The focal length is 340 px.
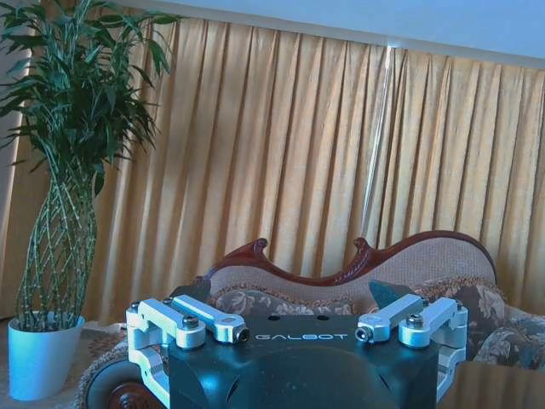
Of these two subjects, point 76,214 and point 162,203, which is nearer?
point 76,214

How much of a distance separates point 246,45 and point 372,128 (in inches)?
42.77

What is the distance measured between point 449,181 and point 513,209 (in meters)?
0.533

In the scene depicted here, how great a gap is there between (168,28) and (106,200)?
1.302m

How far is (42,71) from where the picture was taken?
5.207 feet

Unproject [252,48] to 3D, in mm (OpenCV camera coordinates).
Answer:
(-152, -1151, 2407)

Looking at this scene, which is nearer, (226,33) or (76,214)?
(76,214)

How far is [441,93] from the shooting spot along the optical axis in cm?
247.3

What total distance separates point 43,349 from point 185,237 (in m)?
1.063

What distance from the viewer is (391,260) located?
1.891 m

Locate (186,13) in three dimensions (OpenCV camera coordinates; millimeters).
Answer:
(-614, -1375, 2341)

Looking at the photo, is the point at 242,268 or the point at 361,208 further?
the point at 361,208

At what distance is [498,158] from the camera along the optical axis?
247.2 centimetres

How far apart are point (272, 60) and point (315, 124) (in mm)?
554

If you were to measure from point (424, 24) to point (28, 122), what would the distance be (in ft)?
7.483

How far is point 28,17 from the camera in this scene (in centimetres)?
171.9

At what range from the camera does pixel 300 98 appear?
95.11 inches

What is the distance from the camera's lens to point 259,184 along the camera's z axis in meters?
2.419

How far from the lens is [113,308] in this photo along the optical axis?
2.382m

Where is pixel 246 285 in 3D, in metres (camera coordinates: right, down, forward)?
(-0.134, 0.379, 1.670)

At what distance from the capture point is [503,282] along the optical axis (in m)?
2.449
